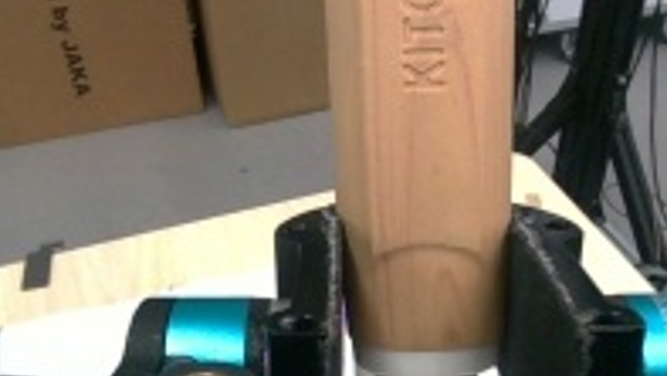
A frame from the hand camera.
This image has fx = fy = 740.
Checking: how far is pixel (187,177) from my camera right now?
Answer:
I'd say 1.83 metres.
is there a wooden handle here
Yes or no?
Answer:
Yes.
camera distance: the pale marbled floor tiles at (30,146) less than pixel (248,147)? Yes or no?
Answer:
I don't see any pale marbled floor tiles in this image.
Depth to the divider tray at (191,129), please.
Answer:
I can't spot any divider tray.
